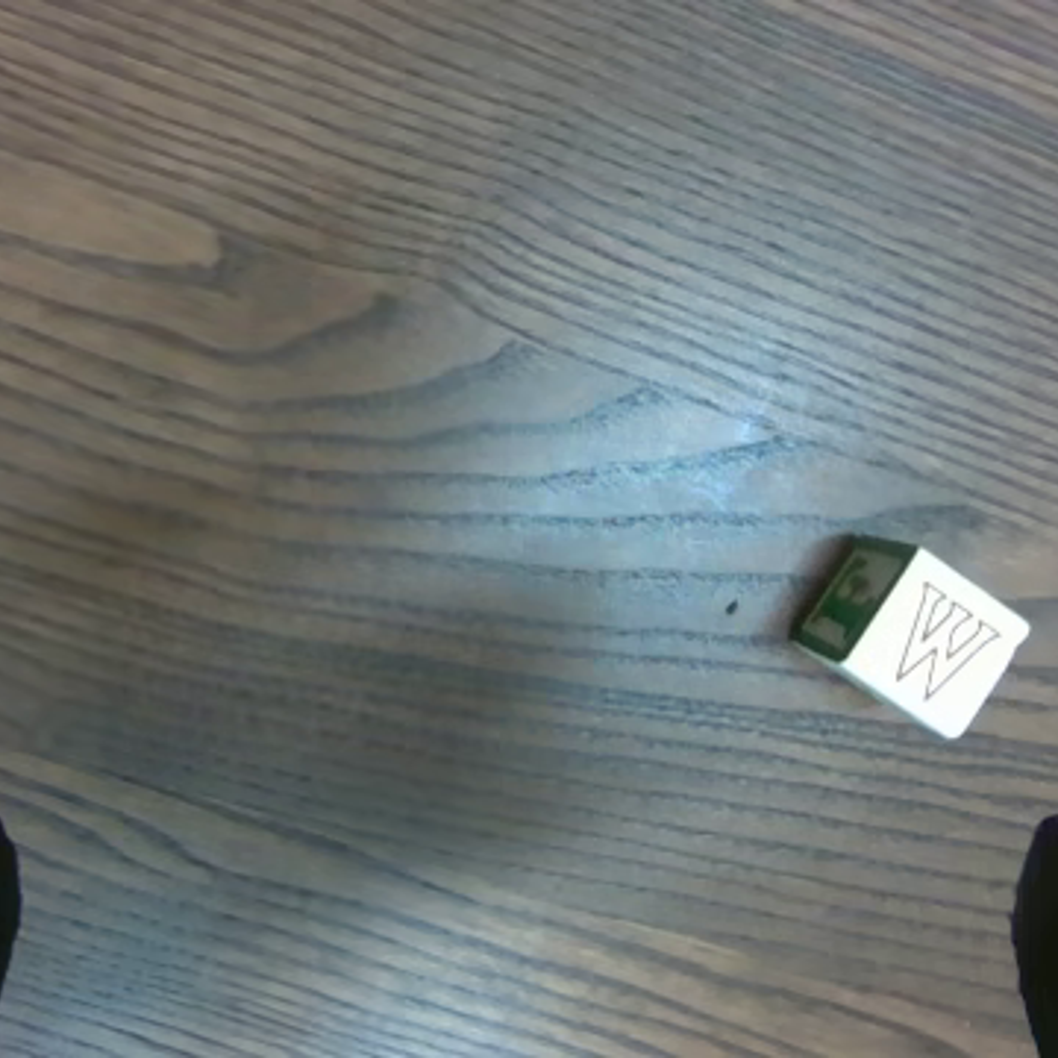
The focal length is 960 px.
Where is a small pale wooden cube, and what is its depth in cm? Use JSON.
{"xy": [915, 633], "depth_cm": 19.5}
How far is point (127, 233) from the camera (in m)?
0.205
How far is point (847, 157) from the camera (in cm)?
21.9
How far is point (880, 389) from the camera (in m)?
0.223
